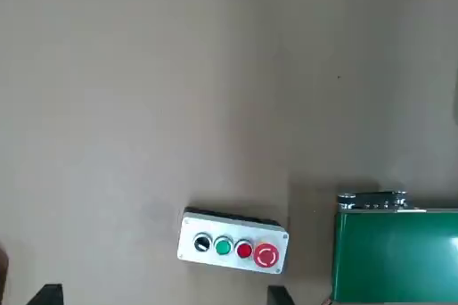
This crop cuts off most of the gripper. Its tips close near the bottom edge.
Operator: With respect to the gripper, is the control box at (232, 245) located on the left or on the right?
Robot: right
Operator: the depth at the control box at (232, 245)? Give it in millimetres.
Robot: 540
